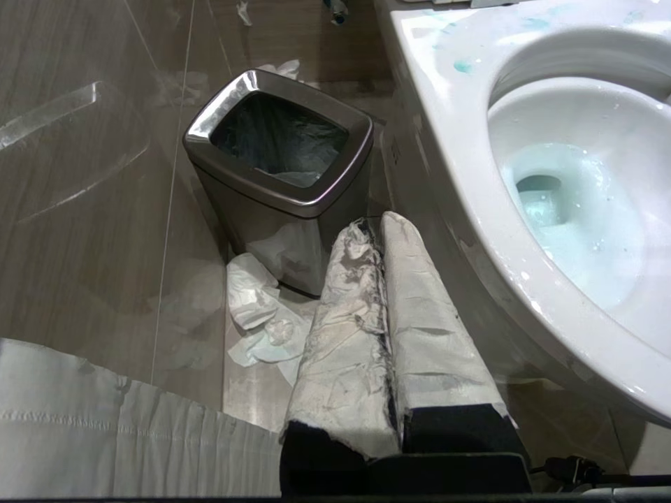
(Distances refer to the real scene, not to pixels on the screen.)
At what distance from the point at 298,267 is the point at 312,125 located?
0.228 metres

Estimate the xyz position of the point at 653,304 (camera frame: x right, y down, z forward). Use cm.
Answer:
(35.1, 5.9, 50.4)

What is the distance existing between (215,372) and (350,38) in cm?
74.3

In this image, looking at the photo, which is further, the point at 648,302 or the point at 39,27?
the point at 648,302

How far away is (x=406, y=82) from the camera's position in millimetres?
516

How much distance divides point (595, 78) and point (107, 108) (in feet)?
1.866

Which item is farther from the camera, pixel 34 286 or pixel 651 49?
pixel 651 49

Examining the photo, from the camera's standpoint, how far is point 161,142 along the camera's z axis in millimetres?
609

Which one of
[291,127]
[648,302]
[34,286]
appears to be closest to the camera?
[34,286]

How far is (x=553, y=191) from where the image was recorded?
0.658 m

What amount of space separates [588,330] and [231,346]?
0.585 metres

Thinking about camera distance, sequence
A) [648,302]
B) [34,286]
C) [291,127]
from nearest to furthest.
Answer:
[34,286], [648,302], [291,127]

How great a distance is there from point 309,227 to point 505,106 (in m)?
0.288

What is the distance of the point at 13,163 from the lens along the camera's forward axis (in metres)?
0.327

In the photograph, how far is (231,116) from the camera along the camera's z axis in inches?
26.70

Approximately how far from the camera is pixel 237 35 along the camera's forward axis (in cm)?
99.9

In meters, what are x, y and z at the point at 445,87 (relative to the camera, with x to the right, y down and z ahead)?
(0.117, -0.175, 0.493)

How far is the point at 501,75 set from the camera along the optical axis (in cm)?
51.6

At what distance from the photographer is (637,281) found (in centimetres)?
53.4

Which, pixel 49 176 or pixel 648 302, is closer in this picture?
pixel 49 176

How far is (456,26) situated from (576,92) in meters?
0.183

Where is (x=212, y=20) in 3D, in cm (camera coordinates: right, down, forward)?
(-25.7, -47.9, 95.2)

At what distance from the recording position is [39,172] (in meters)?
0.353
